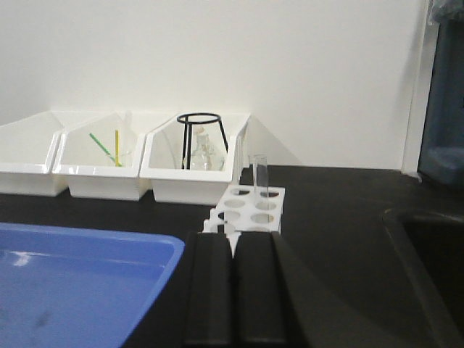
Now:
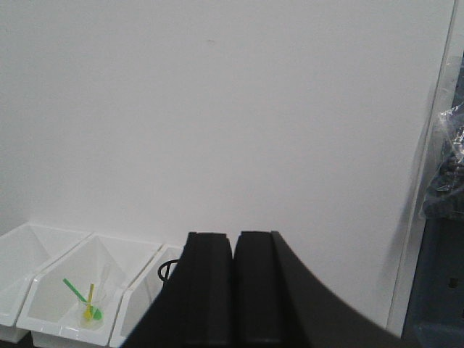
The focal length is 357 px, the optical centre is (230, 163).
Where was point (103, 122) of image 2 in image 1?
out of view
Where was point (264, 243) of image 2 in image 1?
on the gripper
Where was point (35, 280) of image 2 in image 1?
[63, 134]
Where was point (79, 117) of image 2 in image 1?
out of view
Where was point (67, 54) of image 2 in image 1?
out of view
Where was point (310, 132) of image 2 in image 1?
out of view
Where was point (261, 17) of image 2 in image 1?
out of view
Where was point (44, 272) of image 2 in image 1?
[70, 129]
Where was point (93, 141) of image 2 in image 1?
[97, 14]
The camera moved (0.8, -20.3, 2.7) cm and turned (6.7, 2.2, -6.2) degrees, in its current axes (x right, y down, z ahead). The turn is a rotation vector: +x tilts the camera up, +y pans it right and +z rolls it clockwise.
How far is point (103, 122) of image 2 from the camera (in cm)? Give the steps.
In image 1: out of view, so can't triangulate
Depth ≈ 72.3 cm
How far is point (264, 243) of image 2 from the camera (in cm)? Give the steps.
In image 1: it moves with the camera, so can't triangulate
Depth ≈ 10.9 cm
